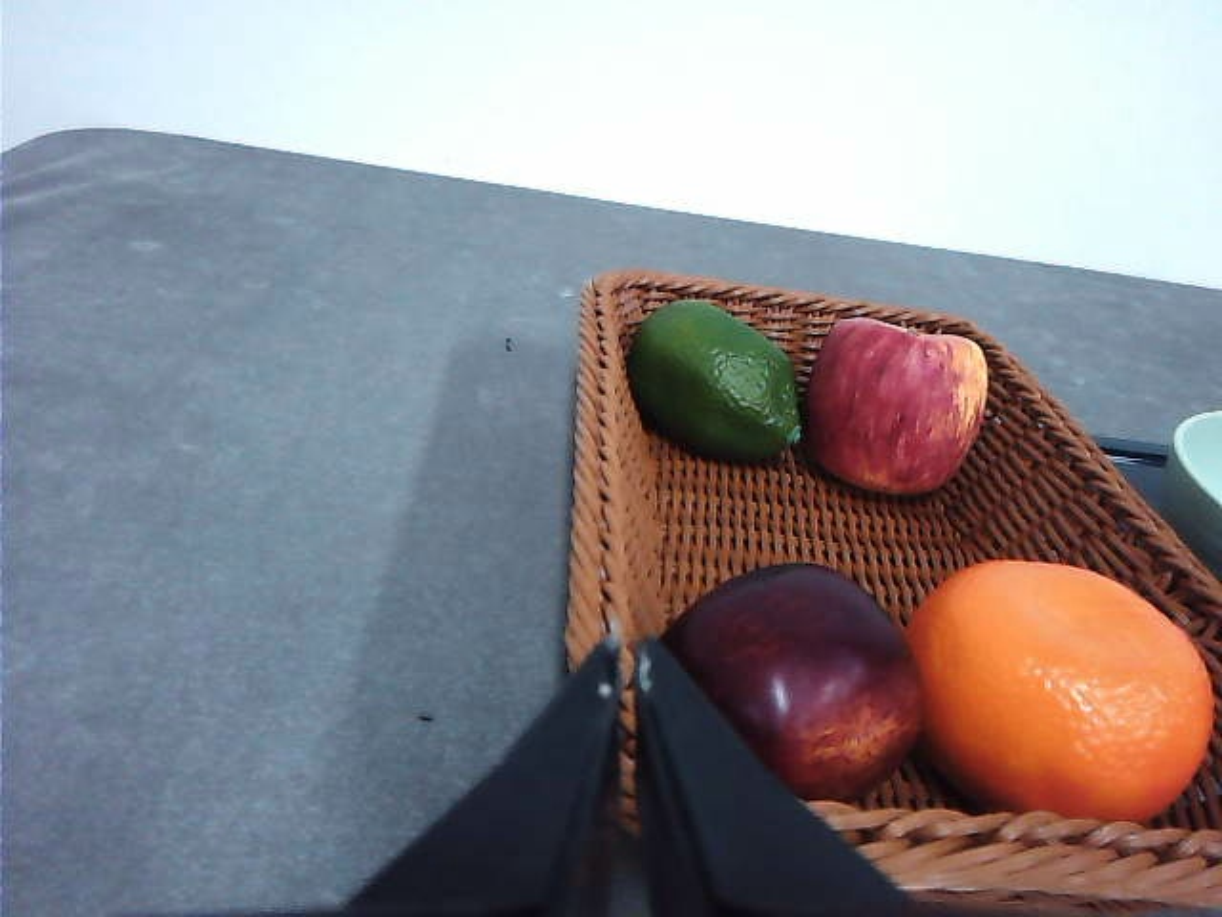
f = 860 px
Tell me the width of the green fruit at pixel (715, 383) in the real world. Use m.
0.057 metres
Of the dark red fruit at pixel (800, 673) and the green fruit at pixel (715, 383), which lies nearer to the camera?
The dark red fruit
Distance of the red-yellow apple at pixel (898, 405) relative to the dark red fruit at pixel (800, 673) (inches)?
6.5 inches
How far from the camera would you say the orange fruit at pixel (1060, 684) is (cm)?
21.0 centimetres
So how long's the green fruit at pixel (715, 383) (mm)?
82 millimetres
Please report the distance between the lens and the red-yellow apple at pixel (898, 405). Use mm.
334 millimetres
